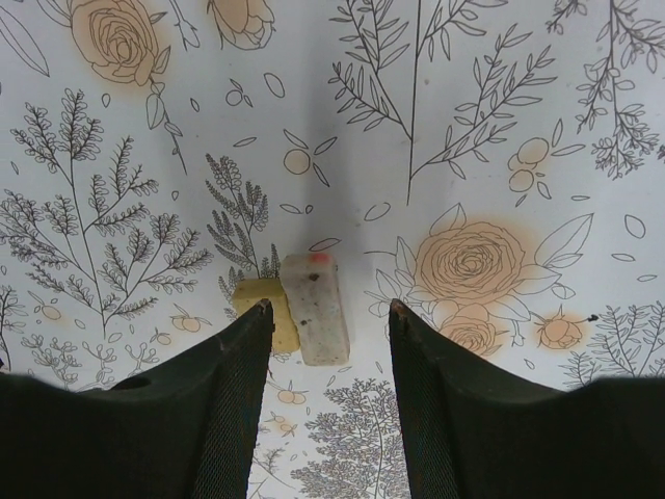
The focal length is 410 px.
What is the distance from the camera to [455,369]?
0.272 feet

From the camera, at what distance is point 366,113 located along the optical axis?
0.128m

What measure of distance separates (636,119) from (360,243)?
9.6 cm

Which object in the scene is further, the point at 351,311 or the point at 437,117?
the point at 351,311

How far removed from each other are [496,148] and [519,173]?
0.013 m

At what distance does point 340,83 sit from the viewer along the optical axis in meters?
0.123

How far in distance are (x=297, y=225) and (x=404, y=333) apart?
6.2 cm

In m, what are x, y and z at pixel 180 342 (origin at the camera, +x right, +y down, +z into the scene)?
(-0.075, 0.043, 0.200)

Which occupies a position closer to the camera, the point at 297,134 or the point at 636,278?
the point at 297,134

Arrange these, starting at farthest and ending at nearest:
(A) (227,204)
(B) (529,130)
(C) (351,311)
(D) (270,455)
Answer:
(D) (270,455) > (C) (351,311) > (A) (227,204) > (B) (529,130)

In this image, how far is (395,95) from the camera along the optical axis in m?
0.124

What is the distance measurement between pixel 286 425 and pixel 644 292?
0.615 feet

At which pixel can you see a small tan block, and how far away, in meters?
(285, 329), 0.170 meters

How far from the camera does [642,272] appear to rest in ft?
0.503

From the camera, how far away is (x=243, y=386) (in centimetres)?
10.1

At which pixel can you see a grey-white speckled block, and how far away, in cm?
[317,307], 16.2 cm

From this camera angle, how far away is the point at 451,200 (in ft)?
0.469

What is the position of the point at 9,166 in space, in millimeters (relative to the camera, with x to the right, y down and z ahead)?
(-120, -32, 150)

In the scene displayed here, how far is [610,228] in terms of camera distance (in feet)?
0.472
